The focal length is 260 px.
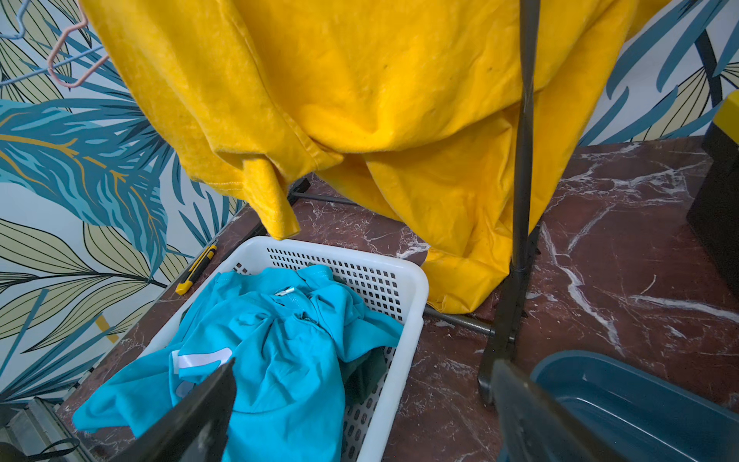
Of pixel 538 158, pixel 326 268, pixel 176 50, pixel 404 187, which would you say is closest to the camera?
pixel 176 50

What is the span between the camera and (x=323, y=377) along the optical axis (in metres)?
0.25

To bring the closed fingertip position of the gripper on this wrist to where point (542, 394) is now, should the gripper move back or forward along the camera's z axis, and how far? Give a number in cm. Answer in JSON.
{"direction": "back", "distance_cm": 2.0}

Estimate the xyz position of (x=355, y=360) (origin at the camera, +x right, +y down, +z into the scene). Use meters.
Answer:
(-0.008, 0.140, 0.292)

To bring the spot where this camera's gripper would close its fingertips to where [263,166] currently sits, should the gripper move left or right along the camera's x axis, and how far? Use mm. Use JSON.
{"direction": "left", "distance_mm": 70}

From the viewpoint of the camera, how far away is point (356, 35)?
174mm

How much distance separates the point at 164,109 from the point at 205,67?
0.172 feet

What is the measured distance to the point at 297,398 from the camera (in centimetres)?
23.5

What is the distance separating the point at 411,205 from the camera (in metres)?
0.26

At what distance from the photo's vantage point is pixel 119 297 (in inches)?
24.87

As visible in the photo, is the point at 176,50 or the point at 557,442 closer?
the point at 557,442

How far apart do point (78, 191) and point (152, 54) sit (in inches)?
25.36

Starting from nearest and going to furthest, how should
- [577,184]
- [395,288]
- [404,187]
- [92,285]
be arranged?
1. [404,187]
2. [395,288]
3. [577,184]
4. [92,285]

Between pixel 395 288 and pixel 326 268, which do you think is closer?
pixel 395 288

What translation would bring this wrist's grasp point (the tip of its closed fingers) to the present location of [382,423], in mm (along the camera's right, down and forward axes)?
(15, 96, 113)

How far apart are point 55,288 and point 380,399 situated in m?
0.73

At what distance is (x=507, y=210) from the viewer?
32.9cm

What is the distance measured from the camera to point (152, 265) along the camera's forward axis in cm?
68.9

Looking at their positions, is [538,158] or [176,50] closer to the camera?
[176,50]

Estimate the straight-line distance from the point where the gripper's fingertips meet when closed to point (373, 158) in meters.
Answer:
0.17

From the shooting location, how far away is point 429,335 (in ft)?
1.16

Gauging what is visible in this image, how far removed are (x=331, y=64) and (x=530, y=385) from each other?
0.647 feet

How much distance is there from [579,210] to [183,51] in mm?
526

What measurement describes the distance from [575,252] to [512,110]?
247mm

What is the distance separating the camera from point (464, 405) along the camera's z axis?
0.946ft

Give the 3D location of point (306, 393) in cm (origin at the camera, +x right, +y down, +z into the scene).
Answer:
(-5.1, 14.0, 23.5)

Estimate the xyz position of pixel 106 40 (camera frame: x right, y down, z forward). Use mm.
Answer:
(-163, -110, 164)
